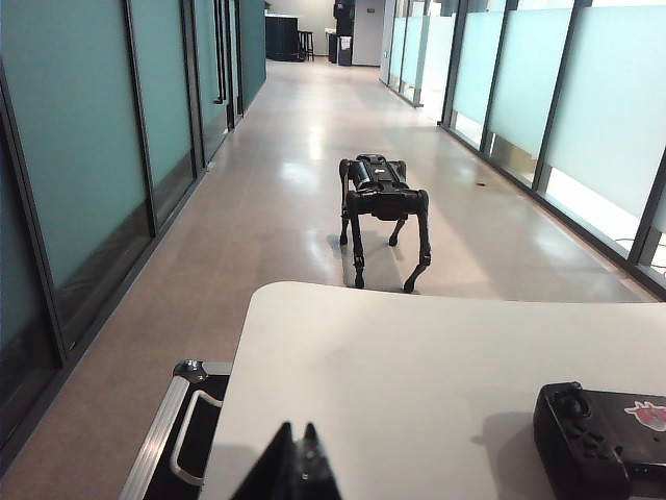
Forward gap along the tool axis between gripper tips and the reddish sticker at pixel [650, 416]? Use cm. 21.8
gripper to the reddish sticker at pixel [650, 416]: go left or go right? right
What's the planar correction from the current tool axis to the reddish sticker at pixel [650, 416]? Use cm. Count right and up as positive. 26.6, -23.4
